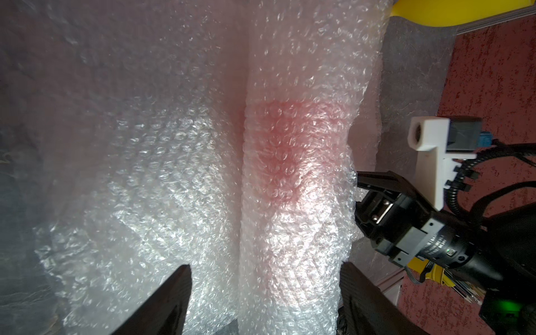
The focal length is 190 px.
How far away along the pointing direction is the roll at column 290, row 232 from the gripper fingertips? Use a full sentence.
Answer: Depth-wise, along the approach, the roll at column 290, row 232 lies in front of the fingers by 39mm.
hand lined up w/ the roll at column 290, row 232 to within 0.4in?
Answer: no
